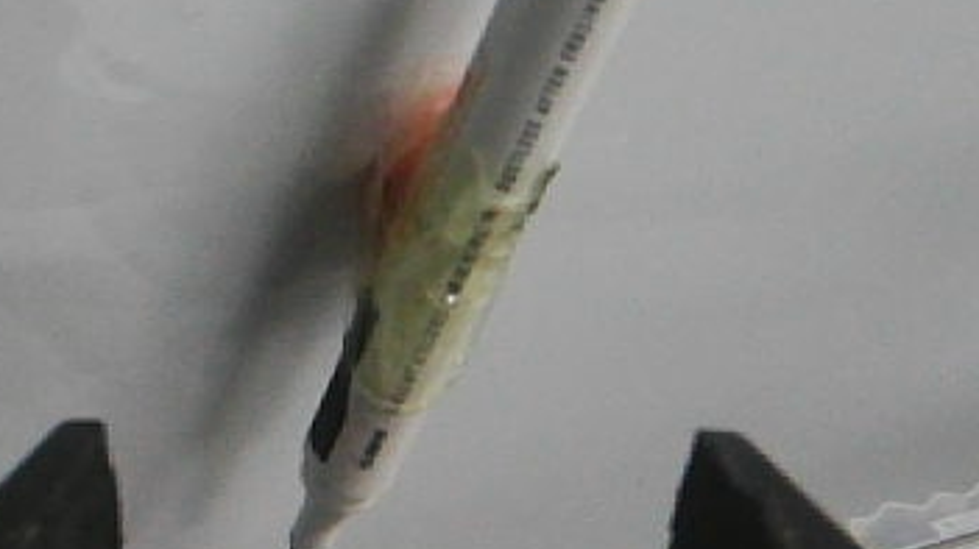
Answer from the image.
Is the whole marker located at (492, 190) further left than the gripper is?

No.

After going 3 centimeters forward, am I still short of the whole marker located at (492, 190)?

Yes.

